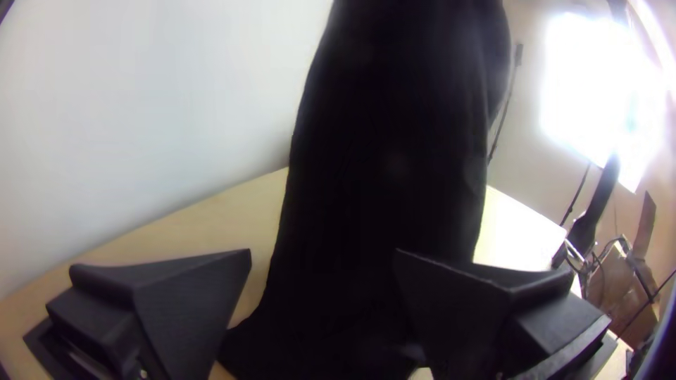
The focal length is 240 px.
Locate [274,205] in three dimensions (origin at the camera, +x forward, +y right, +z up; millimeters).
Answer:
(417, -81, -18)

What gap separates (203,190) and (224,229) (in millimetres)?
233

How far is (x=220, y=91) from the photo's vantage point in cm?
45.0

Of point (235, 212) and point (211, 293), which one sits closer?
point (211, 293)

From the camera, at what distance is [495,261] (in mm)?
342

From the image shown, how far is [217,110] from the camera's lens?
46.9 cm

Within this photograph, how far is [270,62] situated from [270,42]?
5.2cm

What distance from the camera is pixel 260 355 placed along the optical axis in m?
0.194

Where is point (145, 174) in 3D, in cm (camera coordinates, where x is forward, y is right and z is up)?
(39.3, -35.1, 4.0)

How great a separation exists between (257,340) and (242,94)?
0.487 m

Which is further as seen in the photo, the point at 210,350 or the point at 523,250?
the point at 523,250

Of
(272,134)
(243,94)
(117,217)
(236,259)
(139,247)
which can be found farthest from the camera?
(272,134)

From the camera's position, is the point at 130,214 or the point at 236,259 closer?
the point at 236,259

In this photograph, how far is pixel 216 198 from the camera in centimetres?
41.1

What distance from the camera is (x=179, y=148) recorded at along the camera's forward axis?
0.434 m

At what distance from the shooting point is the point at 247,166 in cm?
61.5

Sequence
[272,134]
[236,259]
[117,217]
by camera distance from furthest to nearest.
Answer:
[272,134], [117,217], [236,259]

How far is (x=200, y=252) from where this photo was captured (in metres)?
0.303

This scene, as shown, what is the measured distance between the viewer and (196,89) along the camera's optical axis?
0.404 m

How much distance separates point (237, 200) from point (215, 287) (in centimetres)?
35.9

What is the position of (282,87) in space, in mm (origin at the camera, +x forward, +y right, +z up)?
(577, -98, 276)

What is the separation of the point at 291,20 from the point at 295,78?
0.162 meters

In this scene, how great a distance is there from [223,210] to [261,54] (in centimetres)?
36.1
